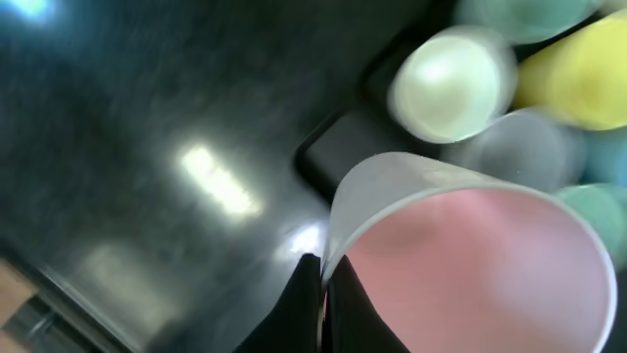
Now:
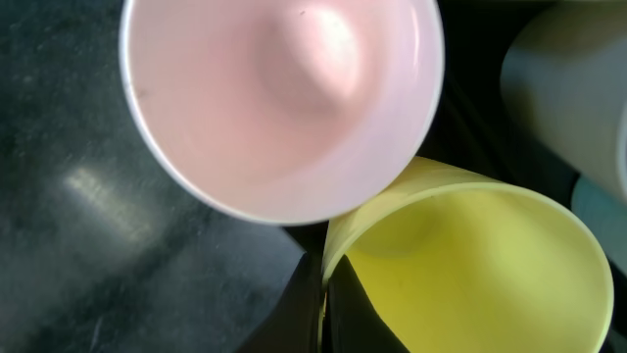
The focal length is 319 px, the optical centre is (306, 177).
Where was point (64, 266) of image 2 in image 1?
[207, 282]
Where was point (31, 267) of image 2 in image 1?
[187, 284]
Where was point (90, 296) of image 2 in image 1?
[220, 302]
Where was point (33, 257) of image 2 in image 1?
[190, 278]
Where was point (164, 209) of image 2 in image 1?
[270, 241]
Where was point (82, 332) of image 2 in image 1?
[212, 329]
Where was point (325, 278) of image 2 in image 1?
on the gripper
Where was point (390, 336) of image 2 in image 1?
on the gripper
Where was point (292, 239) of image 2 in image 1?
hidden
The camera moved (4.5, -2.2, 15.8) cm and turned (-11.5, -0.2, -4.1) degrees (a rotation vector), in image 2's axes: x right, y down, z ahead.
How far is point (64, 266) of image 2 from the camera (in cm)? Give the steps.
Match in image 1: (207, 282)
Lens distortion: small
Without the rotation = (207, 282) rotated by (11.5, 0.2, 4.1) degrees = (208, 208)
Disparity in x = 208 − 64 = 144 px
Pixels from centre = 208 − 306 = -98 px
Depth = (focal length × move right − pixels from centre × move ahead) / disparity = (319 × 4.5 − (-98) × 15.8) / 144 = (1435.5 − (-1548.4)) / 144 = 2983.9 / 144 = 20.7 cm
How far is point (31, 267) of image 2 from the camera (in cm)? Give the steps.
Match in image 1: (187, 284)
Lens distortion: small
Without the rotation = (187, 284) rotated by (11.5, 0.2, 4.1) degrees = (188, 208)
Disparity in x = 188 − 31 = 157 px
Pixels from centre = 188 − 306 = -118 px
Depth = (focal length × move right − pixels from centre × move ahead) / disparity = (319 × 4.5 − (-118) × 15.8) / 157 = (1435.5 − (-1864.4)) / 157 = 3299.9 / 157 = 21.0 cm
